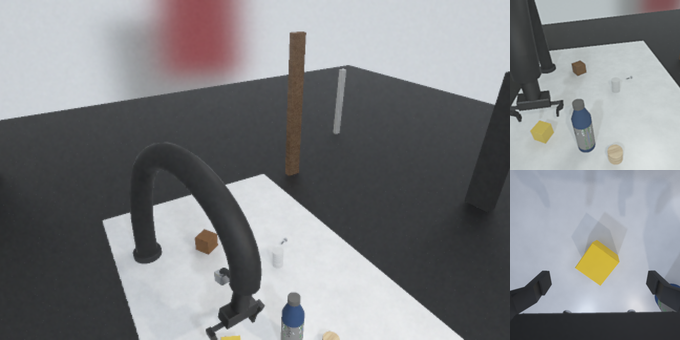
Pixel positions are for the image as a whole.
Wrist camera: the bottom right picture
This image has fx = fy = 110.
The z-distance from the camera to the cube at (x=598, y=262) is 16 cm.
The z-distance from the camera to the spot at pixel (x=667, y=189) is 16 cm.
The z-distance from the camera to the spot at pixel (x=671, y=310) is 15 cm.
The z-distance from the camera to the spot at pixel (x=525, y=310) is 25 cm.
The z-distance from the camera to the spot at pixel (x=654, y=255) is 19 cm.
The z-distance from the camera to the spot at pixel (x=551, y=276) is 22 cm.
